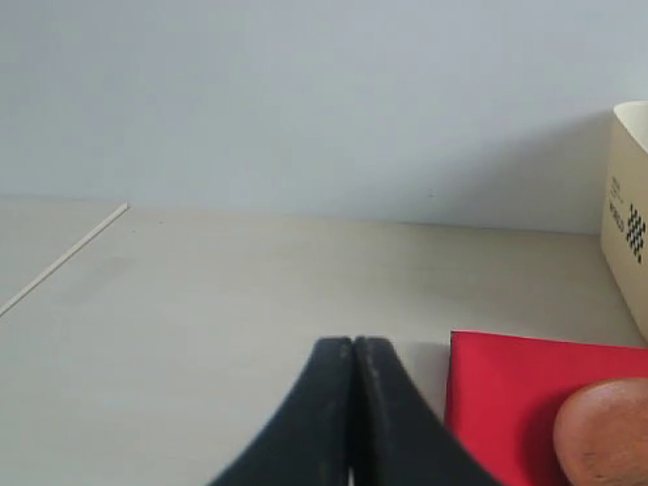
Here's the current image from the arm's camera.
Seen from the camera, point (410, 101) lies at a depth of 653 mm.
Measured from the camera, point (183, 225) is 717 mm away.
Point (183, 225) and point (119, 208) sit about 97 mm from each other.
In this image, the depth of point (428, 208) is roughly 703 mm.
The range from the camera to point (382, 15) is 619 mm.
